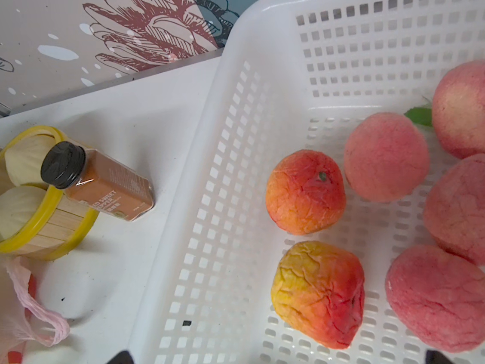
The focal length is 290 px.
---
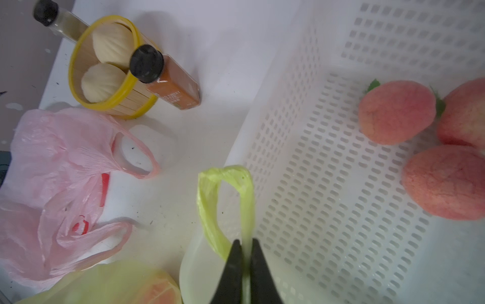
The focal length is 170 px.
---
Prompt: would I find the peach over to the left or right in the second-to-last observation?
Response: right

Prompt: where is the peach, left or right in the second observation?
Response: right

